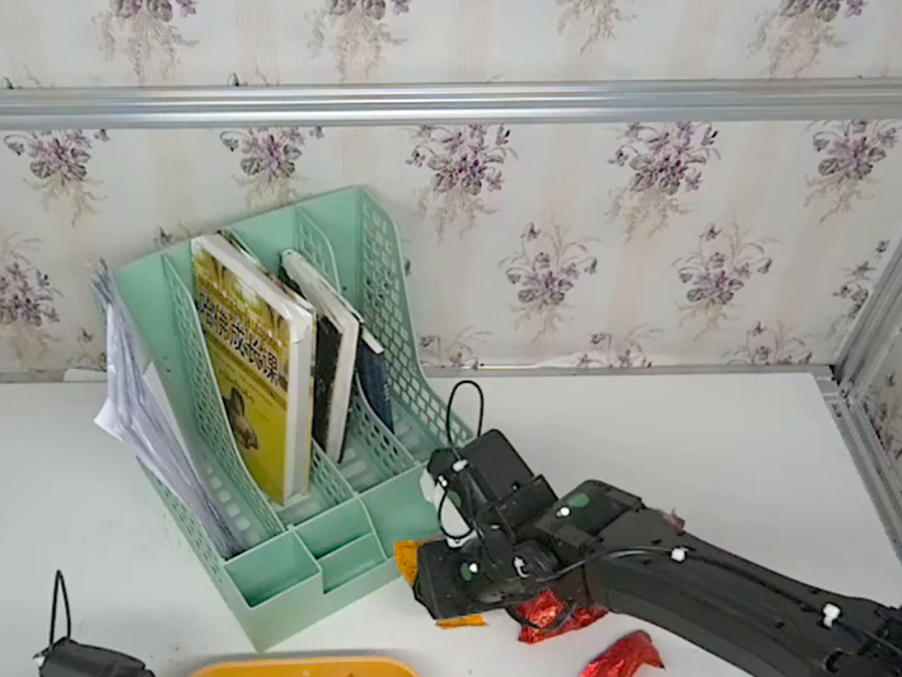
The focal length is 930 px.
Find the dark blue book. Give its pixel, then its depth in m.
(375, 386), 1.058 m
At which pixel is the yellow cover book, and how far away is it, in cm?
(262, 336), 94.6 cm
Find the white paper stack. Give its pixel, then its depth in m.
(131, 409), 0.796 m
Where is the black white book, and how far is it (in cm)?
(335, 325), 98.3 cm
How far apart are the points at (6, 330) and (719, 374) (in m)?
0.955
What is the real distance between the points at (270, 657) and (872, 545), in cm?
71.2
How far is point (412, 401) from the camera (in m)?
1.165
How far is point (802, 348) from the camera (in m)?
1.277
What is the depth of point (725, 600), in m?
0.552
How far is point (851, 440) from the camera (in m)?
1.197
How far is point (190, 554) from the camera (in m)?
1.053
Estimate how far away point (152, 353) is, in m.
1.040
